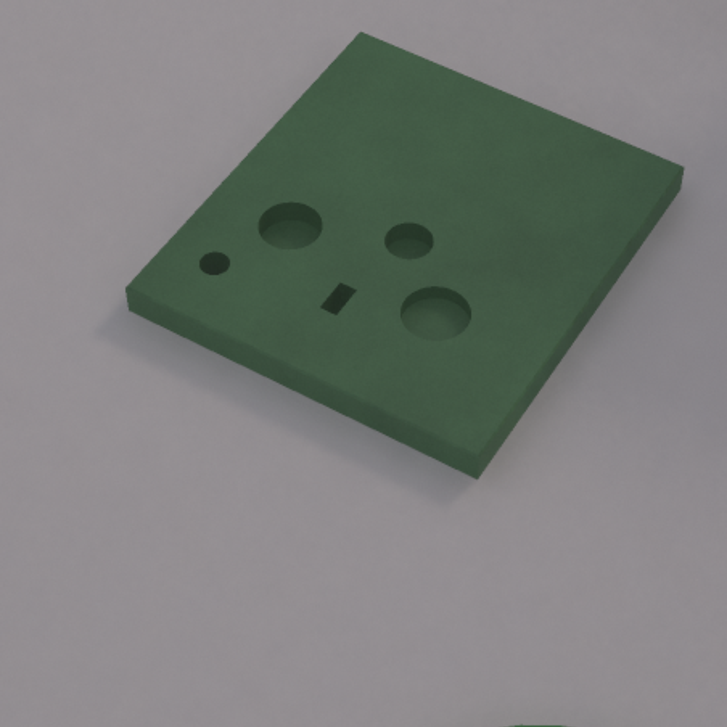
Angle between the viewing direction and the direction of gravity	39°
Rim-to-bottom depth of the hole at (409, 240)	0.6 centimetres
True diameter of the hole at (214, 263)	0.8 centimetres
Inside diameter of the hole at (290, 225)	1.6 centimetres
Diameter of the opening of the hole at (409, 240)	1.2 centimetres
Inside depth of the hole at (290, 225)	0.7 centimetres
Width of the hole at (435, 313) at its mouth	1.7 centimetres
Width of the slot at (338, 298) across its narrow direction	0.5 centimetres
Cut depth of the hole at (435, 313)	0.4 centimetres
